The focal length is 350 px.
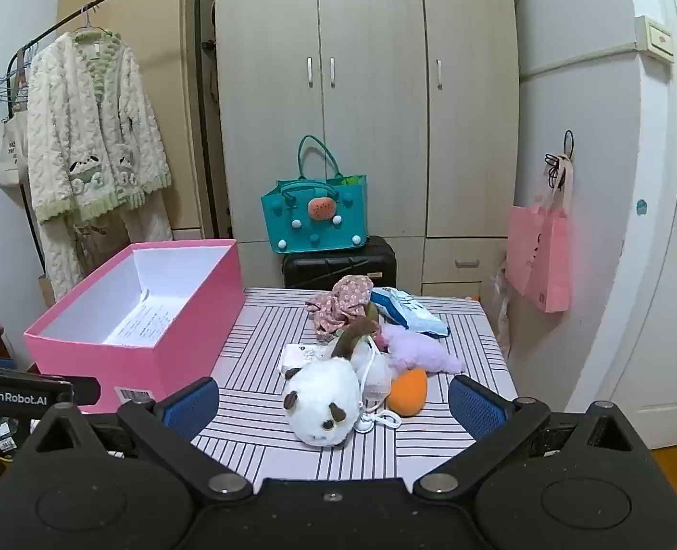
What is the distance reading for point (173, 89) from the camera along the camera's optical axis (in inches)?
44.94

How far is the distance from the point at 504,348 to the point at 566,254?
60.0cm

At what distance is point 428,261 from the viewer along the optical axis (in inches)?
53.01

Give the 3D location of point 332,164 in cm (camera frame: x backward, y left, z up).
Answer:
(-116.9, 1.8, 37.3)

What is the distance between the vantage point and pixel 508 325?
1.260m

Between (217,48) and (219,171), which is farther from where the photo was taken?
(219,171)

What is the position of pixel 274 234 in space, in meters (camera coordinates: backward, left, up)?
(-1.093, 0.196, 0.126)

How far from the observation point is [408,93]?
108.3cm

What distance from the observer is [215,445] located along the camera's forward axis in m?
0.317

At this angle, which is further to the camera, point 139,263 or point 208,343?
point 139,263

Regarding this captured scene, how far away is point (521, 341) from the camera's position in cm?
118.9

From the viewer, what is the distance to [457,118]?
1.117m

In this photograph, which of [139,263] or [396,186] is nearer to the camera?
[139,263]

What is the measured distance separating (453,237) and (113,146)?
1.265 m

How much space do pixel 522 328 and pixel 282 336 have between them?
101.7 cm

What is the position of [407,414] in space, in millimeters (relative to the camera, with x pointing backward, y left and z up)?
(-347, -73, -143)

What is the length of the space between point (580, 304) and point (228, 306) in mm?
851

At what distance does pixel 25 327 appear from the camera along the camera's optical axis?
1154 mm

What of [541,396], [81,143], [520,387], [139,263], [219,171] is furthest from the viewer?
[219,171]

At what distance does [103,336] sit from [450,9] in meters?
1.349

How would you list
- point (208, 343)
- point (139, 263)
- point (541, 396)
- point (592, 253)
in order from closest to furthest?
point (208, 343) < point (139, 263) < point (592, 253) < point (541, 396)

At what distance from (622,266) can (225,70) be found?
128.8 cm

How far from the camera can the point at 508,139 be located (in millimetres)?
1139
